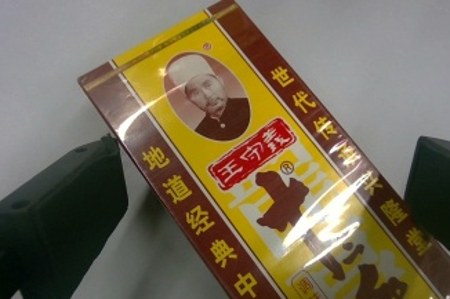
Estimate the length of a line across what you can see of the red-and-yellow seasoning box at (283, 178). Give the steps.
Actual size ~ 5.7 cm
Edge pixels: (198, 250), (343, 129)
Size in pixels = sqrt((343 - 198)**2 + (250 - 129)**2) = 189 px
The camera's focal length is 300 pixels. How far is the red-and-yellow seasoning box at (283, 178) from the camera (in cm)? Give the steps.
Depth = focal length * actual size / size in pixels = 300 * 5.7 / 189 = 9.0 cm
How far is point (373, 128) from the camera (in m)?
0.124
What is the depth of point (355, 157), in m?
0.093
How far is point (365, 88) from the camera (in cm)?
12.9
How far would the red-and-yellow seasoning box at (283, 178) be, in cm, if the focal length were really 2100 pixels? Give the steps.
Depth = focal length * actual size / size in pixels = 2100 * 5.7 / 189 = 63.3 cm
